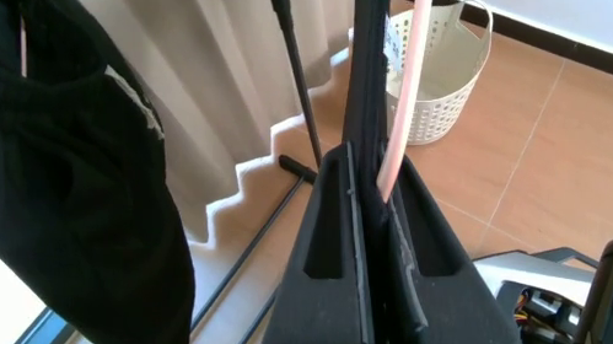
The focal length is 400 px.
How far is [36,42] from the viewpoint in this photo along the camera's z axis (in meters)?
0.47

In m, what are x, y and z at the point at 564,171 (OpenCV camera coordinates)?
(0.904, -0.003, 1.339)

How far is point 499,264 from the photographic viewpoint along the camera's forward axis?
1.01 meters

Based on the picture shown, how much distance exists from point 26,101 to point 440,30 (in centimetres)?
134.2

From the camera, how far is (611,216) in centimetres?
123.8

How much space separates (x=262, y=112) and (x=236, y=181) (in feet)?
0.86

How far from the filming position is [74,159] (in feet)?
1.28

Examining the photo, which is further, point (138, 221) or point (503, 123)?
point (503, 123)

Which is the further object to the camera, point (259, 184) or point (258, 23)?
point (259, 184)

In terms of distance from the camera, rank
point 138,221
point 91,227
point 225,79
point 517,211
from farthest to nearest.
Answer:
point 517,211 → point 225,79 → point 138,221 → point 91,227

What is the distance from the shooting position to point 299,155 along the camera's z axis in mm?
1530

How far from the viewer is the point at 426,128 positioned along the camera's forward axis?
132.2 centimetres

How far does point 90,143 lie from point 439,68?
1338 millimetres

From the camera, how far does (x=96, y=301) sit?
426 millimetres

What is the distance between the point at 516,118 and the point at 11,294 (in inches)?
68.84

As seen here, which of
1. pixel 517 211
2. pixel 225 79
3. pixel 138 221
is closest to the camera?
pixel 138 221

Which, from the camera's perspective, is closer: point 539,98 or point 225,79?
point 225,79

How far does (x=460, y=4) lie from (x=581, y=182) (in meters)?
0.73

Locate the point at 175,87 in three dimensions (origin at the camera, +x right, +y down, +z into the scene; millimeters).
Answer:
(-319, -206, 1006)

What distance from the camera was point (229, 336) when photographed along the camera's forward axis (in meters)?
1.26

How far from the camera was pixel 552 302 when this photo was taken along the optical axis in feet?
3.35

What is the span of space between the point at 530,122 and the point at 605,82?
1.157ft

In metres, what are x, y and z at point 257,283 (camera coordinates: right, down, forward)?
(-0.157, 0.361, 1.315)
